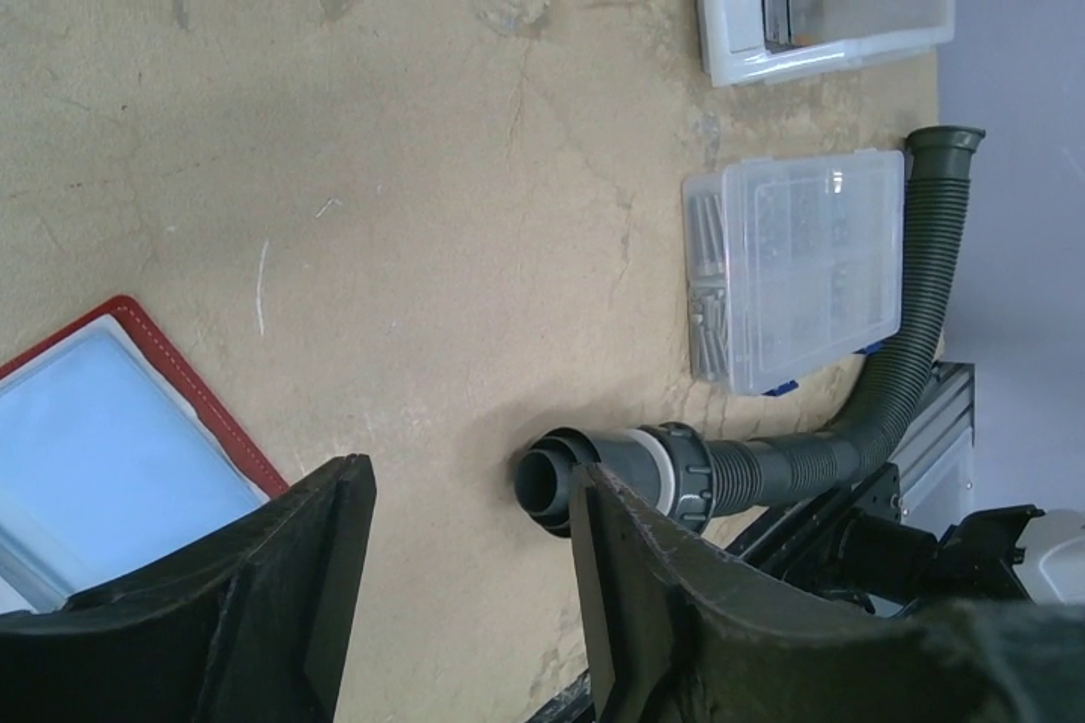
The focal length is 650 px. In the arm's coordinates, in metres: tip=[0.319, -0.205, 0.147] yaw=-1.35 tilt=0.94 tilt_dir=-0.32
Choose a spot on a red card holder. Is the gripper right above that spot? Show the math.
Red card holder: pixel (119, 308)
Spot straight below the gripper: (284, 406)
Error right in the image ≈ -0.057 m
Error up in the image ≈ 0.038 m
Image right, in the arm's axes = (cos(yaw), sin(yaw)) = (cos(-1.35), sin(-1.35)) = (0.219, -0.976)
Image up, in the arm's axes = (-sin(yaw), cos(yaw)) = (0.976, 0.219)
Move = error right * image right + error up * image up = -0.057 * (0.219, -0.976) + 0.038 * (0.976, 0.219) = (0.025, 0.064) m
Target = tip + move = (0.319, -0.205) + (0.025, 0.064) = (0.344, -0.141) m
Distance to move = sqrt(0.025^2 + 0.064^2) = 0.069 m
Lined up (within 0.02 m)? 0.069 >= 0.02, so no
